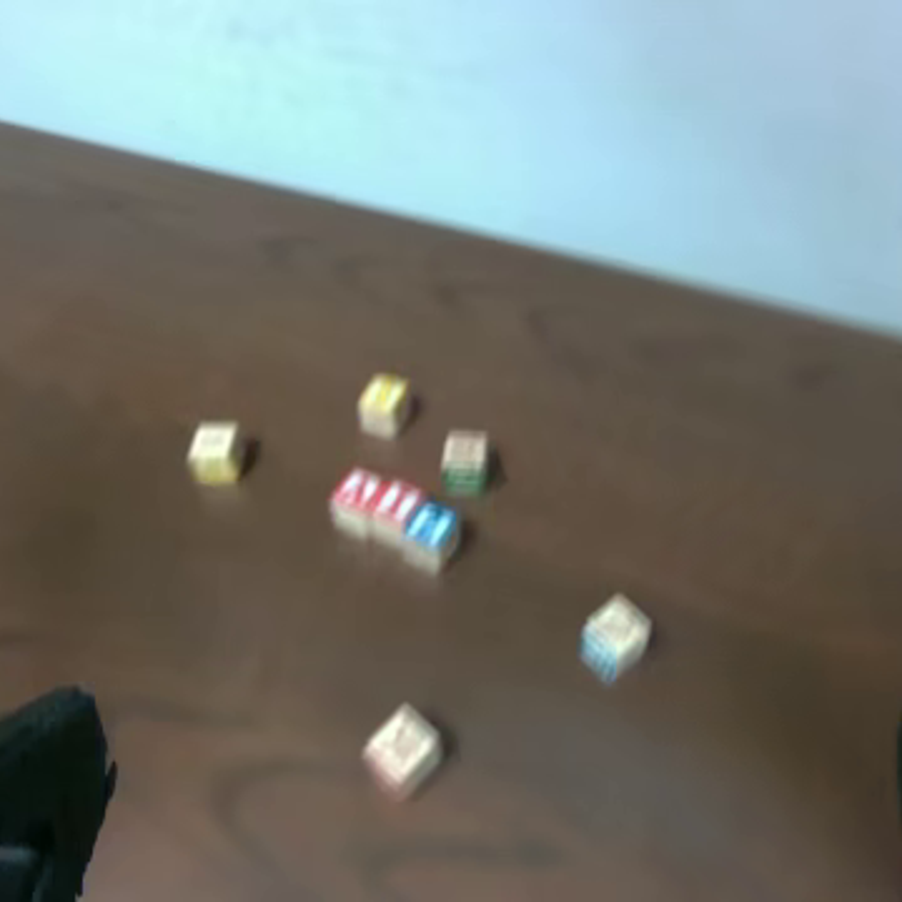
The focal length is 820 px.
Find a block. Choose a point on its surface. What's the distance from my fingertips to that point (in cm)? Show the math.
Where the fingertips would meet: at (486, 745), depth ≈ 9.5 cm
Block: at (615, 635), depth ≈ 50.2 cm
Ahead = object depth - fingertip depth = 50.2 - 9.5 = 40.7 cm
Right of the fingertips ≈ 7.8 cm
Down from the fingertips ≈ 8.1 cm
Total distance = √(ahead² + right² + down²) = √(40.7² + 7.8² + 8.1²) = 42.2 cm
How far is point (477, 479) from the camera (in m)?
0.60
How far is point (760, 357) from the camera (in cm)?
71.0
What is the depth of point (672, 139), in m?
0.72
